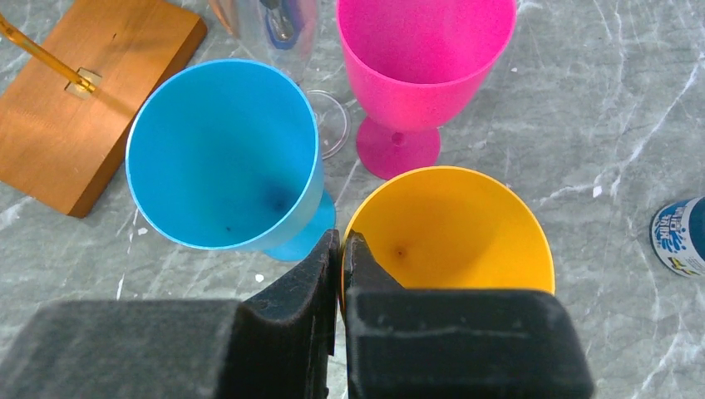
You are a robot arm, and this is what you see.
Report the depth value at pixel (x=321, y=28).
35.6 centimeters
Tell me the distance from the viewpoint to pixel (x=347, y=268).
10.5 centimeters
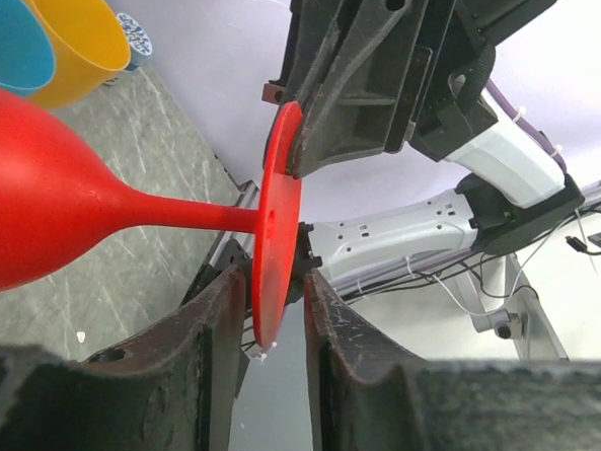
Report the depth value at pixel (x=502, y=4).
25.4 centimeters
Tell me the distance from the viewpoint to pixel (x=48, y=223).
12.2 centimeters
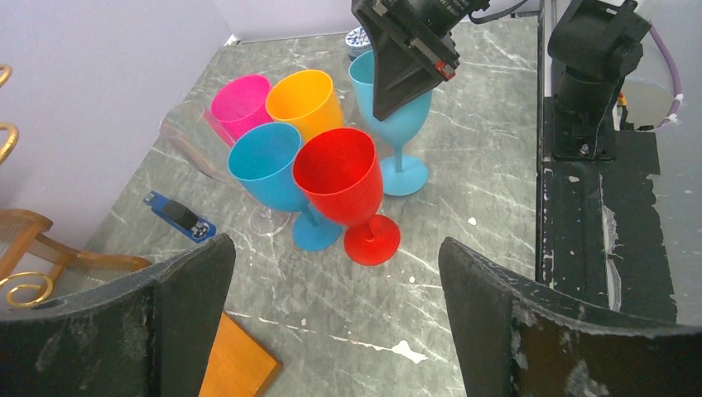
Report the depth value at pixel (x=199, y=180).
62.6 centimeters
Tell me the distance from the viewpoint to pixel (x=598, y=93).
42.7 centimeters
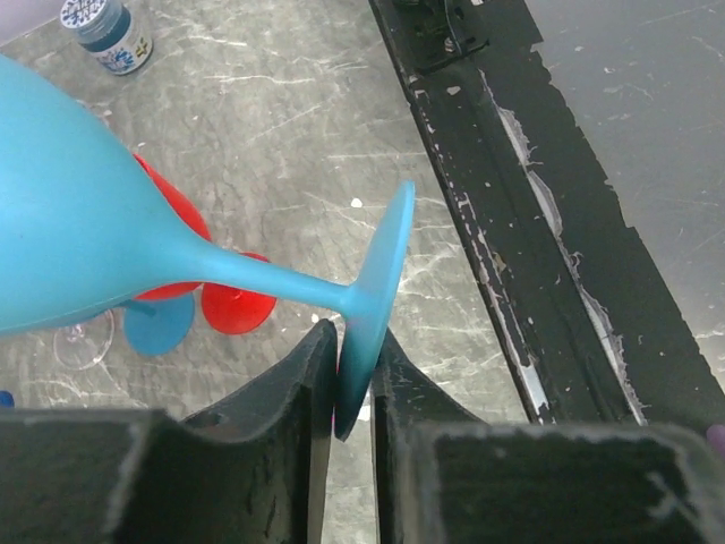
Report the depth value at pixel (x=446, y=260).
38.9 centimeters
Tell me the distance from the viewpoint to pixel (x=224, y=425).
7.4 centimeters
